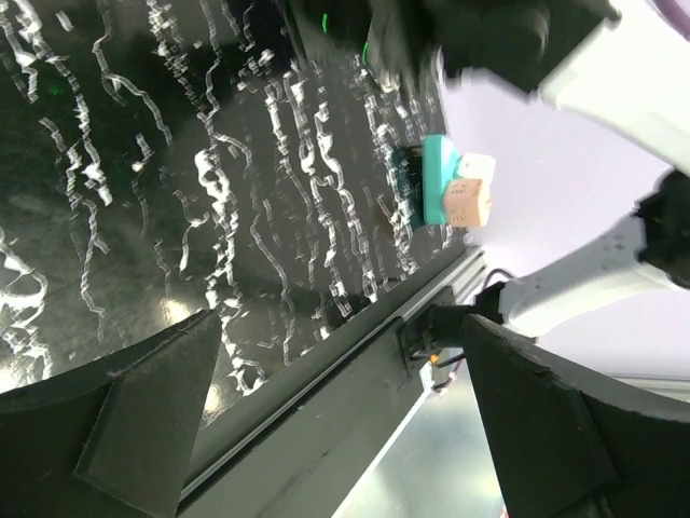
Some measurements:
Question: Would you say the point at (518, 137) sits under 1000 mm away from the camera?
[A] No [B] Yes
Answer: [B] Yes

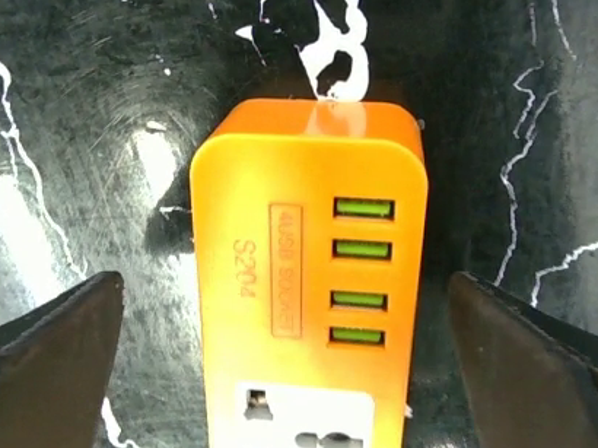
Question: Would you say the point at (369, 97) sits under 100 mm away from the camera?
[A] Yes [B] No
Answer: [B] No

